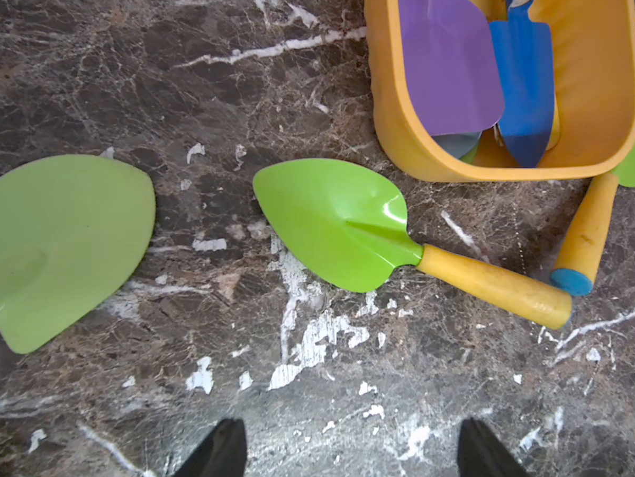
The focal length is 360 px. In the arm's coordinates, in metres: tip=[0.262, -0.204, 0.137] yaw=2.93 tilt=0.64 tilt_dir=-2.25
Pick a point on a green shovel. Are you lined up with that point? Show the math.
Green shovel: at (338, 223)
Where the gripper would land if lowered vertically: (283, 346)
Gap right in the image ≈ 0.032 m
Gap up in the image ≈ 0.070 m
Image right, in the arm's axes = (cos(yaw), sin(yaw)) = (cos(2.93), sin(2.93)) = (-0.978, 0.210)
Image up, in the arm's axes = (-sin(yaw), cos(yaw)) = (-0.210, -0.978)
Move = gap right * image right + gap up * image up = 0.032 * (-0.978, 0.210) + 0.070 * (-0.210, -0.978) = (-0.046, -0.062) m
Target = tip + move = (0.262, -0.204) + (-0.046, -0.062) = (0.216, -0.266) m
Length of the move = sqrt((-0.046)^2 + (-0.062)^2) = 0.077 m
Lined up (within 0.02 m)? 0.077 >= 0.02, so no
